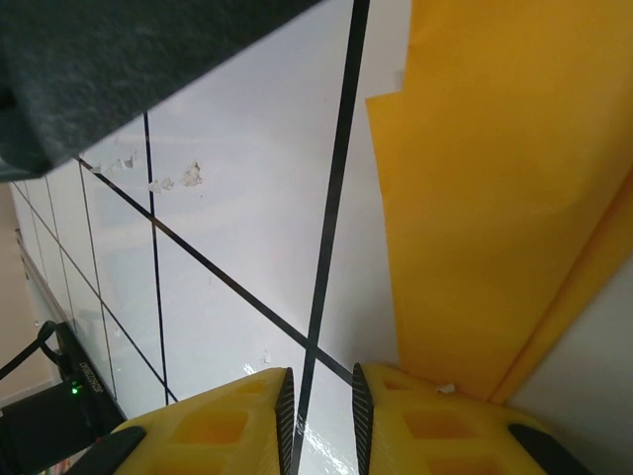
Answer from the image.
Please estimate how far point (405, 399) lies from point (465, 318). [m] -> about 0.019 meters
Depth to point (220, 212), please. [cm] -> about 12.7 centimeters
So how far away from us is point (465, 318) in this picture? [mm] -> about 71 millimeters
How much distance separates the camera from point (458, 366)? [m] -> about 0.074 meters
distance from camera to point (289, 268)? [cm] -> about 10.7 centimeters
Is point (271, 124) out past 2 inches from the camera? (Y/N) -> Y
